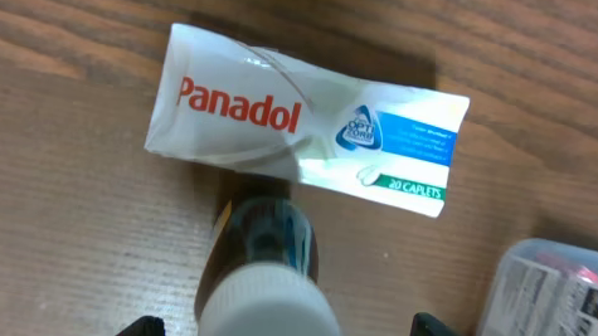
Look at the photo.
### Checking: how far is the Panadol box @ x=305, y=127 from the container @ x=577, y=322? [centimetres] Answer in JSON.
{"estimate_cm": 12.3}

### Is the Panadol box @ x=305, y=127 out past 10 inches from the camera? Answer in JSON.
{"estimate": false}

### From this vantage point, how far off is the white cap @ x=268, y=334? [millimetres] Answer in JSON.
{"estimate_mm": 76}

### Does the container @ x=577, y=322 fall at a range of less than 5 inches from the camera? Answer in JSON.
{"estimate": false}

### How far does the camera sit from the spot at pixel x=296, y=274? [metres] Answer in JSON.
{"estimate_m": 0.082}

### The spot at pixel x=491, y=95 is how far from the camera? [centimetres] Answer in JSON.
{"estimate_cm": 20.4}

